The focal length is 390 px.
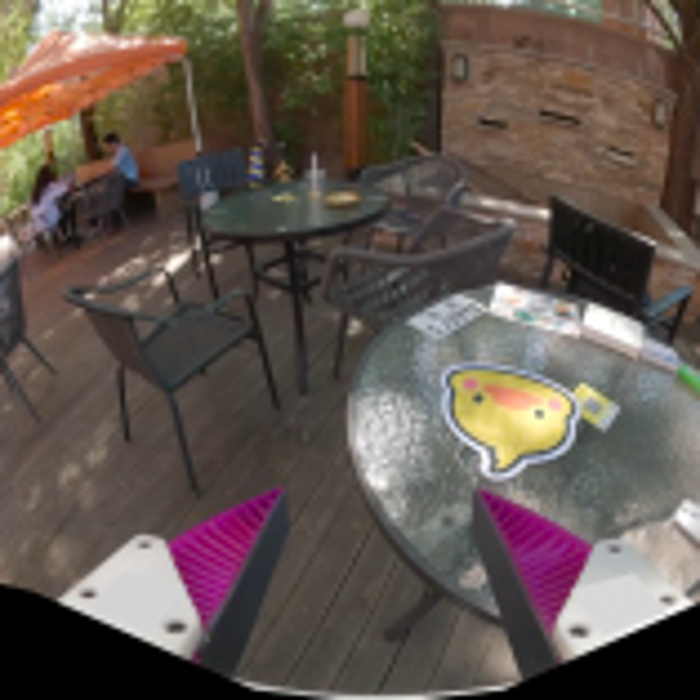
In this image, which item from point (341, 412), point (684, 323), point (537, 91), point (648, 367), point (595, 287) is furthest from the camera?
point (537, 91)

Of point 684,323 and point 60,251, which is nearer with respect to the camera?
point 684,323

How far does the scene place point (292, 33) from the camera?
123.50 inches

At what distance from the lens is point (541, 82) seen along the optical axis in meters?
2.95

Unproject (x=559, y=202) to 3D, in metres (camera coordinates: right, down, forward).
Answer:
(0.752, -0.541, 1.199)

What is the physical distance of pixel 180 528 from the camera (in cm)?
117.0

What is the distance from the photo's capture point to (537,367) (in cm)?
66.5

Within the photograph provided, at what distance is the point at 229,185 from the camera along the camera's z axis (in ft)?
7.34

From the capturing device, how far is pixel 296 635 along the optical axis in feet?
2.92

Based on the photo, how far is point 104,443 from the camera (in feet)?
4.78

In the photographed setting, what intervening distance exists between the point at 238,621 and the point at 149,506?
4.748 feet

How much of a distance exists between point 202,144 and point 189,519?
458.9cm

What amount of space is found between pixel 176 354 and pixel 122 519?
2.199 ft

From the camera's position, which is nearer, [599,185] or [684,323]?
[684,323]

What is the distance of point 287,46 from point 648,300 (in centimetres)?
423.0

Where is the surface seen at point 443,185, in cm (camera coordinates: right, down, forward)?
(65.5, -118.8, 257.0)

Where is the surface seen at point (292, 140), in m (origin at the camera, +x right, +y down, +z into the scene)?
(-0.706, -2.407, 4.009)

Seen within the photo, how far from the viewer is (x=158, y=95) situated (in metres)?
4.00

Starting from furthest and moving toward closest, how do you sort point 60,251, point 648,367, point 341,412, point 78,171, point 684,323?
point 78,171
point 60,251
point 684,323
point 341,412
point 648,367

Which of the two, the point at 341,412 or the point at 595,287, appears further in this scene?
the point at 341,412

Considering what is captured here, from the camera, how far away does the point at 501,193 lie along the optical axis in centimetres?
331.0

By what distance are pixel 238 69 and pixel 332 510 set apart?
14.723ft

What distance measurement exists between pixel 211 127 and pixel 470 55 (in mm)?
3128
